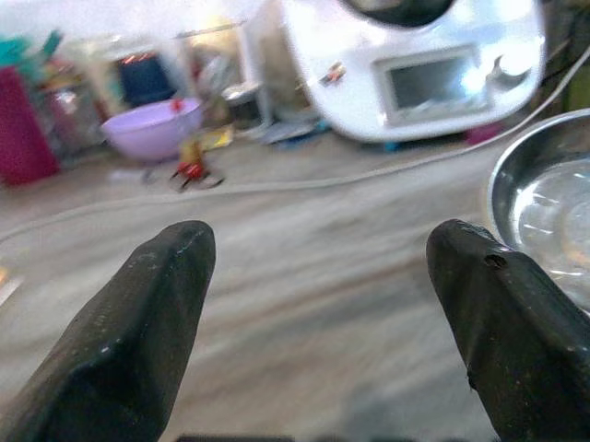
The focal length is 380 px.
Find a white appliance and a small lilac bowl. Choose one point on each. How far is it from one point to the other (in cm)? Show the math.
White appliance: at (452, 74), depth ≈ 41.9 cm
Small lilac bowl: at (148, 133), depth ≈ 47.5 cm
Gap across the image ≈ 36.5 cm
Depth gap = 47.5 - 41.9 = 5.6 cm
Distance = sqrt(gap across the image^2 + depth gap^2) = sqrt(36.5^2 + 5.6^2) = 36.9 cm
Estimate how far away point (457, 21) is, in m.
0.431
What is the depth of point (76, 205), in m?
0.433
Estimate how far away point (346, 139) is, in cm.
48.2
